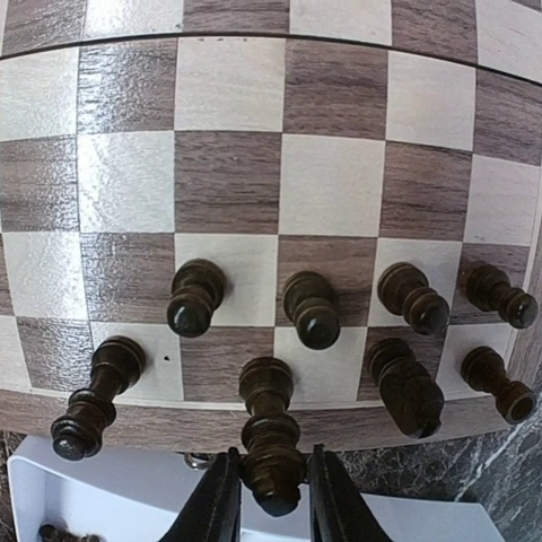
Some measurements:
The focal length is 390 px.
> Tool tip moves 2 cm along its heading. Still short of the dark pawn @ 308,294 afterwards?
yes
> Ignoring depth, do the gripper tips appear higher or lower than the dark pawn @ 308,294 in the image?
lower
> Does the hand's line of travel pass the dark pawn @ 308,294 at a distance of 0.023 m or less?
no
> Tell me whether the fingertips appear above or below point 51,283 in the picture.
below
